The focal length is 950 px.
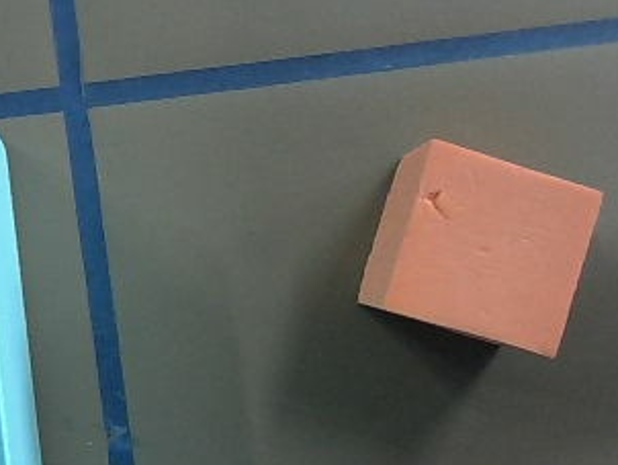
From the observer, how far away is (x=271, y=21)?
1.256 ft

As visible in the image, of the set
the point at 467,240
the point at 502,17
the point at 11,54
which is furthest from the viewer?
the point at 502,17

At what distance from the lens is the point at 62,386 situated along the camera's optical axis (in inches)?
14.55

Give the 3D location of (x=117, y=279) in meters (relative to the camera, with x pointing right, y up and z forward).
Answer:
(-0.076, -0.019, 0.373)

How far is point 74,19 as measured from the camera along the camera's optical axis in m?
0.373

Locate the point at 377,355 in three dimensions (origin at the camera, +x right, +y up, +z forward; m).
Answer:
(0.027, -0.050, 0.385)

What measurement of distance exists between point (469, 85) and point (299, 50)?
0.070 meters

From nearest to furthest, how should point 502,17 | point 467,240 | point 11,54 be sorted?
point 467,240
point 11,54
point 502,17

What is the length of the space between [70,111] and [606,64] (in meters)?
0.217

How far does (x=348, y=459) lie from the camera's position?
0.382 meters

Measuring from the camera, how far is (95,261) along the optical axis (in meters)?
0.372

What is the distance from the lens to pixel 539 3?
0.396 meters

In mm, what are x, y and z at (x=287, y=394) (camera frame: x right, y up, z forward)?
(-9, -65, 380)

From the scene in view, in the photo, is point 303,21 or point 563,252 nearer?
point 563,252

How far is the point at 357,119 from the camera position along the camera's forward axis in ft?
1.266

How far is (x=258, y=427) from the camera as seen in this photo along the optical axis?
0.378 meters

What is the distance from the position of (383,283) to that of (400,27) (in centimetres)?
11.2

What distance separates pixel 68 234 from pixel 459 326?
0.155 metres

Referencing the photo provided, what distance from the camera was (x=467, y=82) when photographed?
1.285ft

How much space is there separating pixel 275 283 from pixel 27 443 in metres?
0.114

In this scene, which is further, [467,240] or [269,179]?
[269,179]

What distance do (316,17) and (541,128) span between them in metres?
0.101

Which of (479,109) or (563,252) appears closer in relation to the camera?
(563,252)
